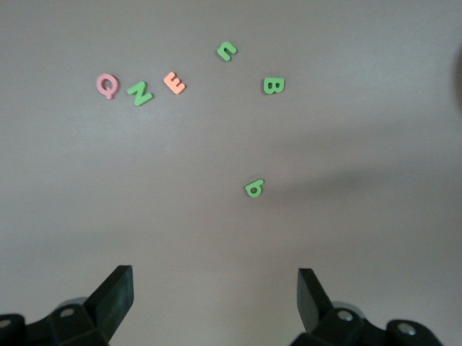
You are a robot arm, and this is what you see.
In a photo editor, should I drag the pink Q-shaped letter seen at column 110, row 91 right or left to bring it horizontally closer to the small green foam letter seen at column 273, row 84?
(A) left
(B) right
(B)
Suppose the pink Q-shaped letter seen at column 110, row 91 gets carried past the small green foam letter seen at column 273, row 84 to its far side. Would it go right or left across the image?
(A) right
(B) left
(A)
